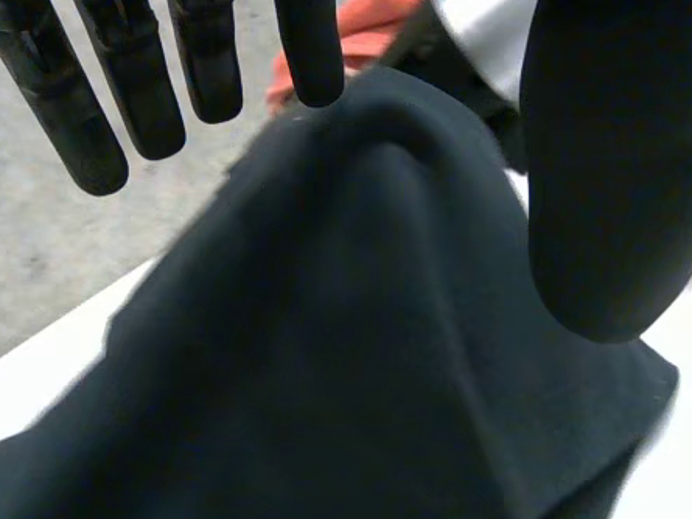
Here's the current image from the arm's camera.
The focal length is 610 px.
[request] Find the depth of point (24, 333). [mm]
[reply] about 699 mm
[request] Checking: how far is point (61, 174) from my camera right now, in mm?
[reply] about 741 mm
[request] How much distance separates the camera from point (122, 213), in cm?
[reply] about 79.7 cm
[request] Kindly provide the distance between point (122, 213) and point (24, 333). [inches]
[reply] about 7.8 in
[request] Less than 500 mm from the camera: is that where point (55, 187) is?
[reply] no
